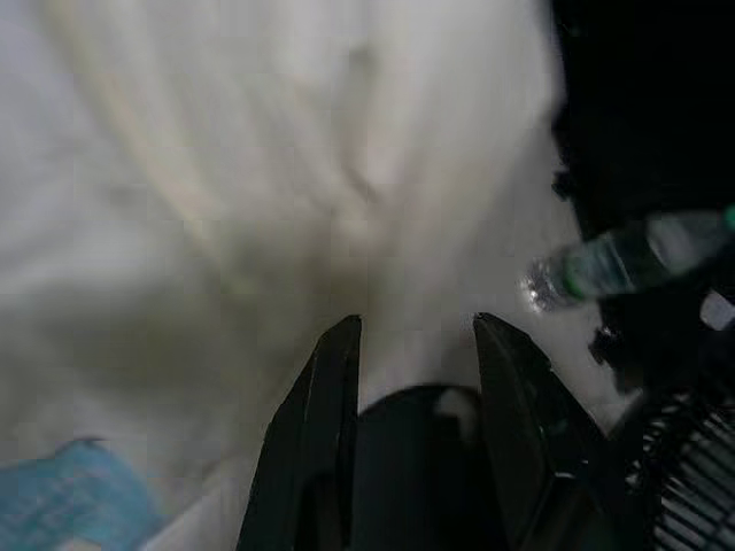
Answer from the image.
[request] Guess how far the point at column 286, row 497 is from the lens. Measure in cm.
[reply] about 7 cm
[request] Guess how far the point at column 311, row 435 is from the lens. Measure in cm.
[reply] about 7 cm
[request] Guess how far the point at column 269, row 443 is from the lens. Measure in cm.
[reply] about 7 cm
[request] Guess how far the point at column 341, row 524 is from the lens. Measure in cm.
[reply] about 7 cm
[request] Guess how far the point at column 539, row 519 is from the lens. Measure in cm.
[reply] about 7 cm
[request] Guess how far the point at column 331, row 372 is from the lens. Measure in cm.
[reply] about 8 cm
